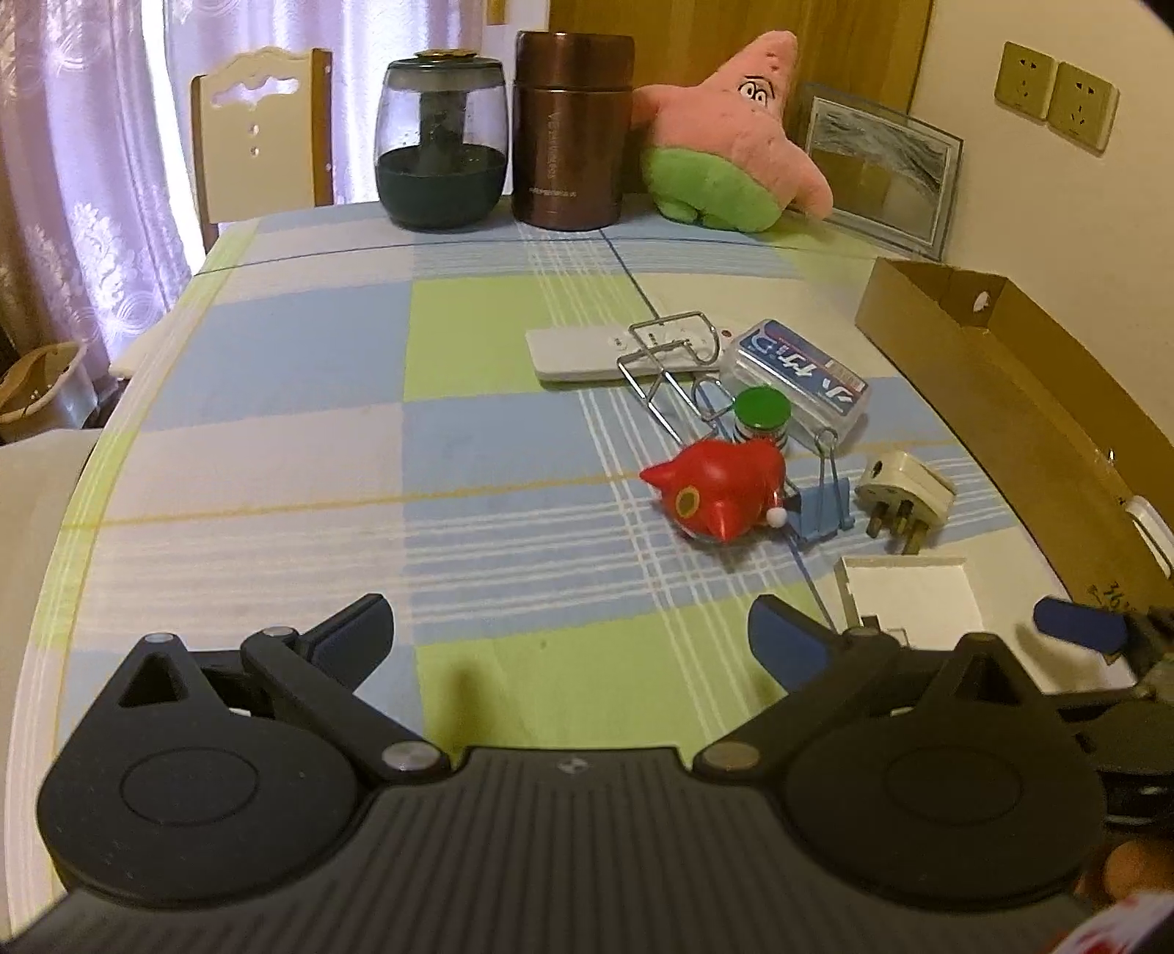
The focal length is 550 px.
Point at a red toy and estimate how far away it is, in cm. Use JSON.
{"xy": [719, 488], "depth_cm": 22.1}
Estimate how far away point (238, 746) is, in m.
0.054
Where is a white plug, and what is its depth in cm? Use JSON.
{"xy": [902, 494], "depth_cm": 22.7}
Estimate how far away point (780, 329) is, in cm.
31.5
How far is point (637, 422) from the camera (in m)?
0.300
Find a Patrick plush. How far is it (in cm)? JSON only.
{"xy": [719, 160], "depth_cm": 43.9}
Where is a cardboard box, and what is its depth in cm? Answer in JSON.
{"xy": [952, 336], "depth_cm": 29.8}
